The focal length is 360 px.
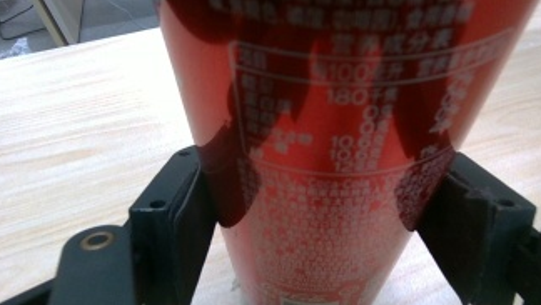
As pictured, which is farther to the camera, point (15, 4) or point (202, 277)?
point (15, 4)

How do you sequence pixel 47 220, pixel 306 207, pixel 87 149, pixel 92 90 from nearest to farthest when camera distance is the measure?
pixel 306 207 < pixel 47 220 < pixel 87 149 < pixel 92 90

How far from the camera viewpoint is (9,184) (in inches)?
7.20

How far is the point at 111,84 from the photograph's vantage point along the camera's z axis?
0.752ft

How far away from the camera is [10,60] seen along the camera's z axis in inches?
9.98

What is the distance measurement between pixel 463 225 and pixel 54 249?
15.9 centimetres

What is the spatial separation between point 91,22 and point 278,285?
1.746 meters

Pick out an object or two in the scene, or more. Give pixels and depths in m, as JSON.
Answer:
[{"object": "pale wood counter", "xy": [35, 137], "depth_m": 0.203}, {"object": "red can", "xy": [336, 127], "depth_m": 0.050}]

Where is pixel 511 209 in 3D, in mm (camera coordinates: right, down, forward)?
(45, 11, 66)

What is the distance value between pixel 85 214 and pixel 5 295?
0.041 m

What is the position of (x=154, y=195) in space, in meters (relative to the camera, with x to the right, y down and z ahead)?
(-0.023, 0.009, 0.074)

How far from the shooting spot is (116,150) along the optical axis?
192mm

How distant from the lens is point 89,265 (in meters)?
0.060

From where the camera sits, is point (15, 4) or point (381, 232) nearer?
point (381, 232)

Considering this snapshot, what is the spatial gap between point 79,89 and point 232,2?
0.720 feet

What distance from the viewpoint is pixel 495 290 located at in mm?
72

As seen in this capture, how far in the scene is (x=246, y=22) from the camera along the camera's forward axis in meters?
0.043

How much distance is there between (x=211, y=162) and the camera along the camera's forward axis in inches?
2.74
